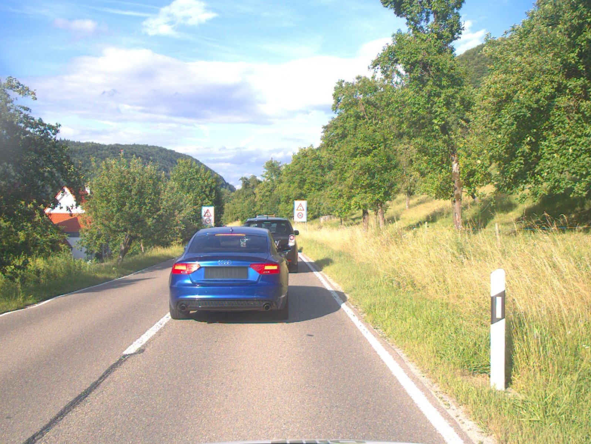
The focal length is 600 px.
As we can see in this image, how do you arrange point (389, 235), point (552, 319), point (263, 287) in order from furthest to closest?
point (389, 235) > point (263, 287) > point (552, 319)

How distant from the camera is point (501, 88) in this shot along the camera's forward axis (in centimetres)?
1430

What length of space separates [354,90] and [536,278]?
2663 cm

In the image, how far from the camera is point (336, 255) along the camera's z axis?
2239cm

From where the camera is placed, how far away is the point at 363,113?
32.6 metres

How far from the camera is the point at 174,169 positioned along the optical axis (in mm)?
67638

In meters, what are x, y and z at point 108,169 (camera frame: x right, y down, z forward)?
(-11.49, -3.08, 36.51)

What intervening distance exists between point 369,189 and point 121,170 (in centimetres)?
1537

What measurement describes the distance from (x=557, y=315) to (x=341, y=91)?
99.6ft

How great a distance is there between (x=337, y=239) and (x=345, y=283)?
499 inches

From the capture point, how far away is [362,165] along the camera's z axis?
1223 inches

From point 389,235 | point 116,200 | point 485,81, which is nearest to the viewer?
point 485,81

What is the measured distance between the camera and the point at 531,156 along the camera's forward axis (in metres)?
15.0

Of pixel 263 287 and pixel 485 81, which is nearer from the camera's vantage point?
pixel 263 287

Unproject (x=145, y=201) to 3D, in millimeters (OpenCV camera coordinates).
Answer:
(-9274, -1234, 36676)

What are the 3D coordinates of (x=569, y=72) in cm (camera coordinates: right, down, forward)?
(719, -374, 1572)

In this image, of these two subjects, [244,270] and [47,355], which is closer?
[47,355]

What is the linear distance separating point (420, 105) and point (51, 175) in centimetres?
1220

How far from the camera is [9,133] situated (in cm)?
1809

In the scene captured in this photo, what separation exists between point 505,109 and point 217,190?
5581 centimetres

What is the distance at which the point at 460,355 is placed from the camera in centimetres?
628

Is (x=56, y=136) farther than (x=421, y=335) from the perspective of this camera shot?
Yes

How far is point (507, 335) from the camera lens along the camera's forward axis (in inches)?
236
